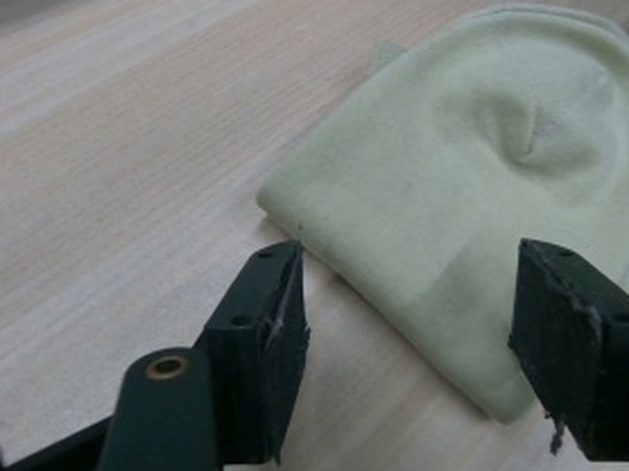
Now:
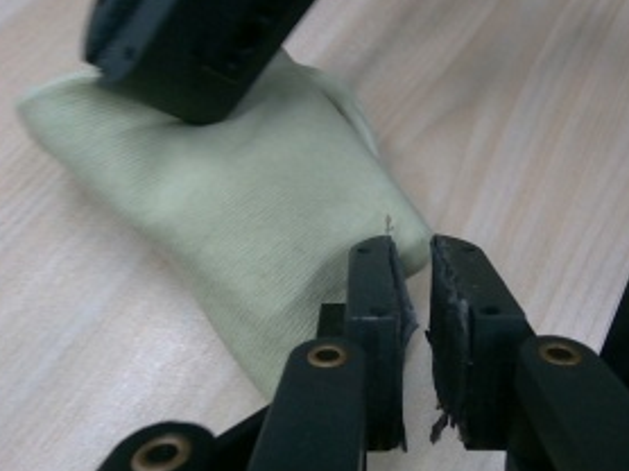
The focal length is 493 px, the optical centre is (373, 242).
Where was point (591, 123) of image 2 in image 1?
out of view
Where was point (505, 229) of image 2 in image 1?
out of view
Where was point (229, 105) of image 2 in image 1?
moved
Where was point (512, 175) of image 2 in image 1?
out of view
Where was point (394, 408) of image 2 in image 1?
on the gripper
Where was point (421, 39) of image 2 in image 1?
out of view
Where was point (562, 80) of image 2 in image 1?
out of view
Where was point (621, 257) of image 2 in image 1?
out of view
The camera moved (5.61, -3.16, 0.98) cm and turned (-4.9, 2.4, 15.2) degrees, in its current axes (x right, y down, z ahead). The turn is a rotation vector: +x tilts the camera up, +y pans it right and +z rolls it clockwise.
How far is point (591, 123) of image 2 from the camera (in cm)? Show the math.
Match in image 1: out of view, so can't triangulate
Estimated depth ≈ 14.9 cm
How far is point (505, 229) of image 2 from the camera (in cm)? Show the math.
Match in image 1: out of view, so can't triangulate
Estimated depth ≈ 13.4 cm
